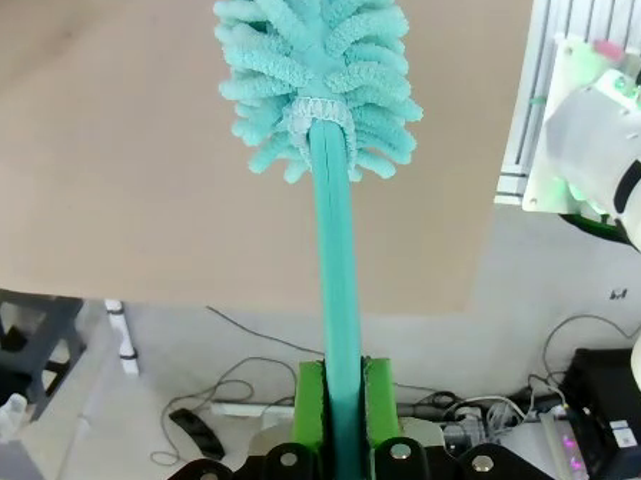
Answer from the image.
Compute the depth of point (x=279, y=302) in camera coordinates.
=> 2.0 ft
Camera-to-point (x=221, y=336) range?
=> 5.9 ft
If I'm looking through this camera, how far away is point (x=316, y=463)?
=> 0.4 ft
Could you estimate how far point (x=99, y=317) is from the camera?
=> 5.8 ft
Say the depth of point (x=284, y=9).
=> 0.4 ft
i need the depth for point (x=160, y=447)
=> 7.3 ft
From where this photo was taken, how far away is point (x=415, y=372)?
=> 6.1 ft
dist point (x=316, y=463) to point (x=160, y=447)?
=> 7.9 ft
